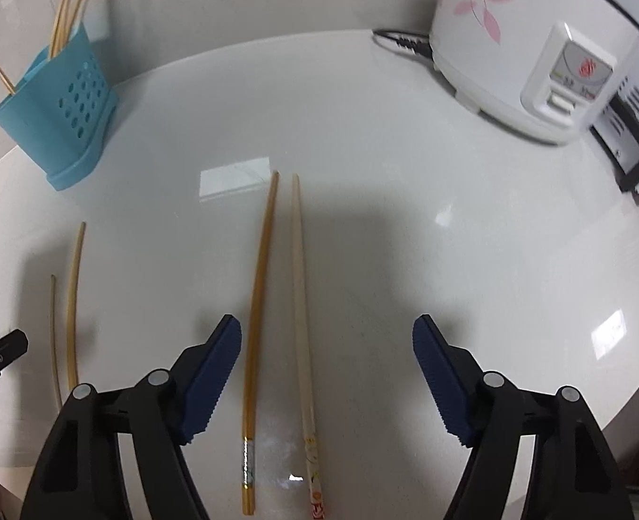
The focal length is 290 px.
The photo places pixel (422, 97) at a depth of 259 mm.
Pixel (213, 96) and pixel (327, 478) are 349 mm apart.
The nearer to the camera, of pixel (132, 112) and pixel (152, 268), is pixel (152, 268).
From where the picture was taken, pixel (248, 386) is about 159 mm away.
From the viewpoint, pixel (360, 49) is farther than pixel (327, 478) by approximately 159 mm.
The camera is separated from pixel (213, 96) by 262 mm.
